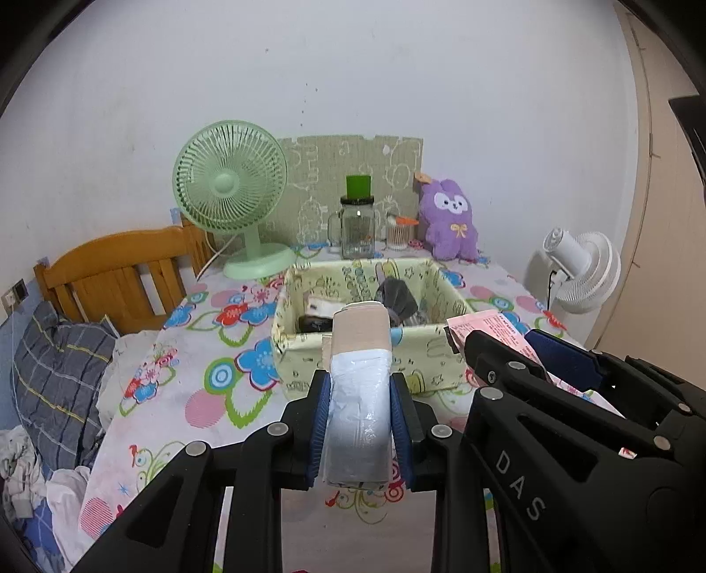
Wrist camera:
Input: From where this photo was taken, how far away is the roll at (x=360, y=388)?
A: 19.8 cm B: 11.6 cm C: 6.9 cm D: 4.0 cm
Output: B: 11.6 cm
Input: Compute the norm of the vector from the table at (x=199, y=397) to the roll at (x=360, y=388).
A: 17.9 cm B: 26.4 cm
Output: B: 26.4 cm
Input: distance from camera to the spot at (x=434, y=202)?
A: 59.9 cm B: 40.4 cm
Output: A: 59.9 cm
